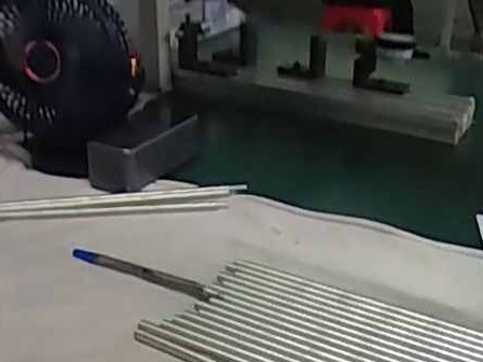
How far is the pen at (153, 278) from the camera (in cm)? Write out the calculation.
Edge pixels: (74, 249), (216, 296)
Physical size across the line of sight ≈ 11.8 cm
Size in the image = sqrt((216 - 74)^2 + (296 - 249)^2) = 150 px
Focal length ≈ 680 px
Depth = focal length * physical size / size in the image = 680 * 11.8 / 150 = 53.5 cm
